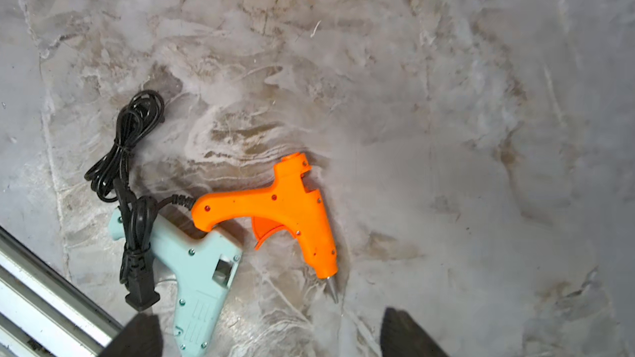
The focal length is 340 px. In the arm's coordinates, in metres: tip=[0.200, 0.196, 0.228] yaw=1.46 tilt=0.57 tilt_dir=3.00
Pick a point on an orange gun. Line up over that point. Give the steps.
Orange gun: at (281, 207)
Going straight down, the gripper lands at: (268, 225)
Offset right in the image ~ 0.010 m
Offset up in the image ~ 0.014 m
Image right, in the arm's axes = (cos(yaw), sin(yaw)) = (cos(1.46), sin(1.46)) = (0.111, 0.994)
Image up, in the arm's axes = (-sin(yaw), cos(yaw)) = (-0.994, 0.111)
Move = offset right * image right + offset up * image up = 0.010 * (0.111, 0.994) + 0.014 * (-0.994, 0.111) = (-0.013, 0.011) m
Target = tip + move = (0.200, 0.196) + (-0.013, 0.011) = (0.187, 0.207) m
Distance to move = sqrt((-0.013)**2 + 0.011**2) = 0.017 m
Lined up before the move (within 0.02 m)? 0.017 < 0.02, so yes
